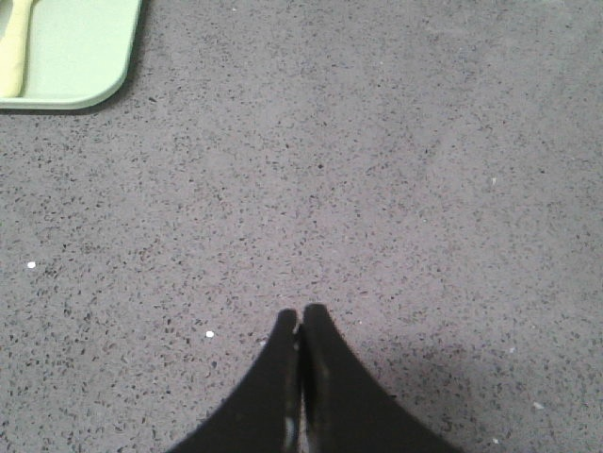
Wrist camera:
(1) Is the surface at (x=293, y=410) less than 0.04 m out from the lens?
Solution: No.
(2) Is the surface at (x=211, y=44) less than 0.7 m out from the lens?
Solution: Yes.
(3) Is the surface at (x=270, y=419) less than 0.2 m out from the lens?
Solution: Yes.
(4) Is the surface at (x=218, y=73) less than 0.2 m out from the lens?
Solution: No.
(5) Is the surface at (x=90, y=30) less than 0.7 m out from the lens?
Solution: Yes.
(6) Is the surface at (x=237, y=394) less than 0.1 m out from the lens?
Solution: Yes.
